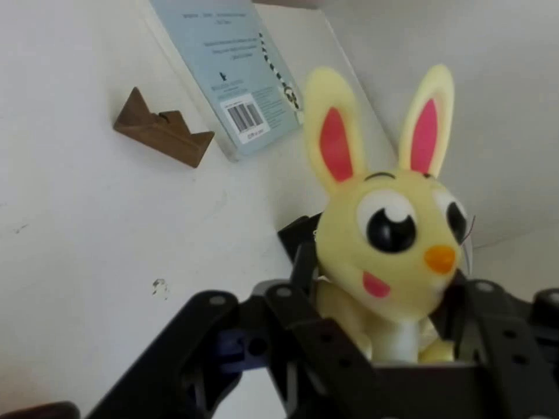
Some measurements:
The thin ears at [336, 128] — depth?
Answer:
approximately 15.2 cm
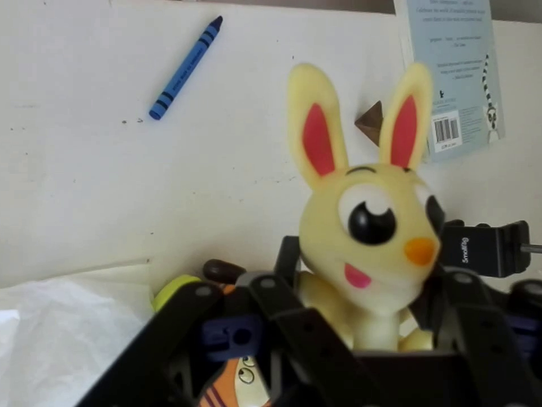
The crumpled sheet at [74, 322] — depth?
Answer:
approximately 21.9 cm
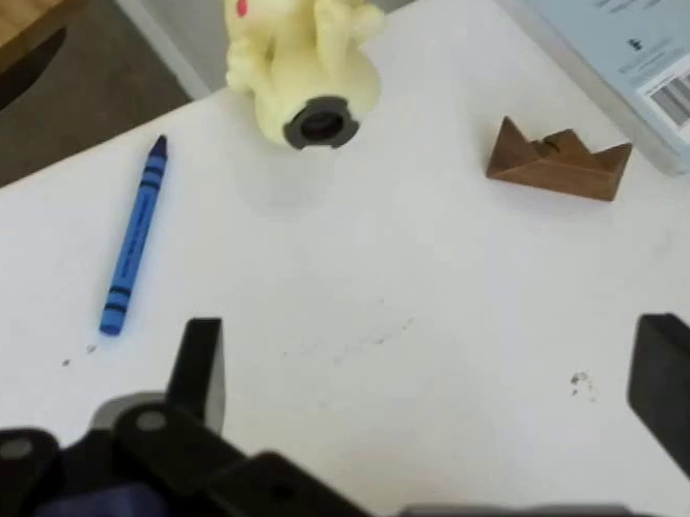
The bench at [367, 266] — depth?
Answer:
approximately 30.2 cm
